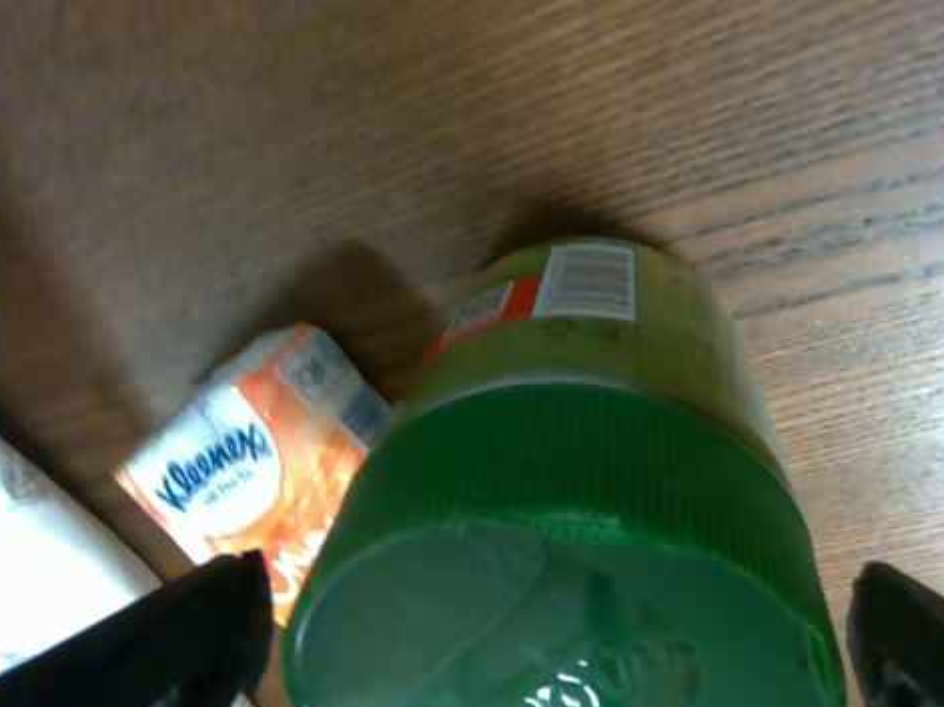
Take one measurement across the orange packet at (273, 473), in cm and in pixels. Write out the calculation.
True span ≈ 5.8 cm
Edge pixels: (190, 557), (365, 383)
Span in pixels = √((365 − 190)² + (557 − 383)²) = 247 px
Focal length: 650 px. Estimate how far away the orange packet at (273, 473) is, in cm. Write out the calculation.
Depth = focal length × true span / span in pixels = 650 × 5.8 / 247 = 15.3 cm
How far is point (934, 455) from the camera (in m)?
0.152
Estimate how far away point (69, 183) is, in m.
0.144
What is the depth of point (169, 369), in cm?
16.4
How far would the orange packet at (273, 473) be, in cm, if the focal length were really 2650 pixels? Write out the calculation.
Depth = focal length × true span / span in pixels = 2650 × 5.8 / 247 = 62.2 cm
